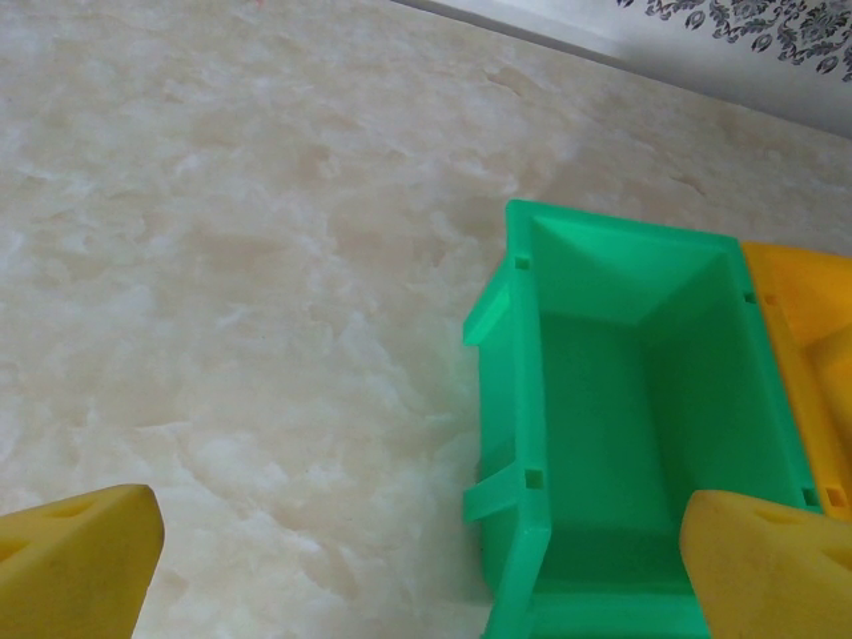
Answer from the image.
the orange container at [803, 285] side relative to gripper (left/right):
right
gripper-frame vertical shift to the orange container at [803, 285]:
down 30 millimetres
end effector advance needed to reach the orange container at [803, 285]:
188 millimetres
